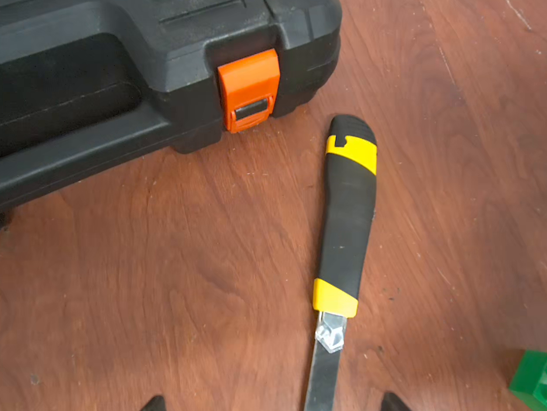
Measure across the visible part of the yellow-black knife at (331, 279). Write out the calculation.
True size ≈ 3.1 cm
Opposite edges: (315, 278), (360, 282)
Size in the image = √((360 - 315)² + (282 - 278)²) = 45 px
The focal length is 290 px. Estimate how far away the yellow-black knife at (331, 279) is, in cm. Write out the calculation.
Distance from the camera = focal length × true size / size in the image = 290 × 3.1 / 45 = 20.0 cm
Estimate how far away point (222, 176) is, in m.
0.221
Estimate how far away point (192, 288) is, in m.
0.200
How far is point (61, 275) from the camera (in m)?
0.193
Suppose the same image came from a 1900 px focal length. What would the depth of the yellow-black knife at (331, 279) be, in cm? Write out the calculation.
Distance from the camera = focal length × true size / size in the image = 1900 × 3.1 / 45 = 130.9 cm
